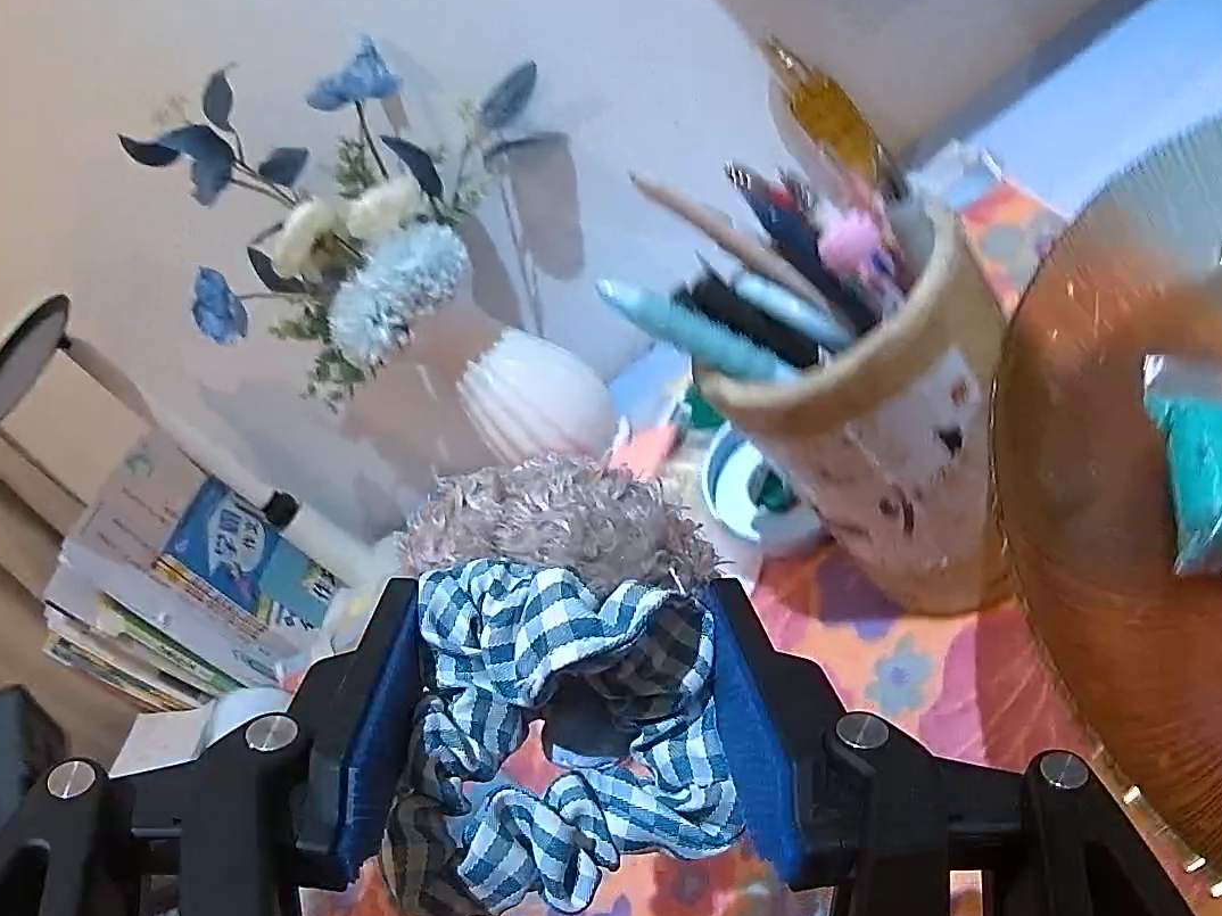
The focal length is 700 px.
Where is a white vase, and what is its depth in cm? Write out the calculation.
Pixel: (530, 397)
Edges: (470, 422), (559, 346)
Size in pixels = sqrt((559 - 470)^2 + (422 - 346)^2) = 117 px
Real size ≈ 8.0 cm
Depth = focal length * real size / size in pixels = 700 * 8.0 / 117 = 47.9 cm
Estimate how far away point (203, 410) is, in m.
0.693
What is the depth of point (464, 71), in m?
0.469
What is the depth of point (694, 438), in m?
0.358
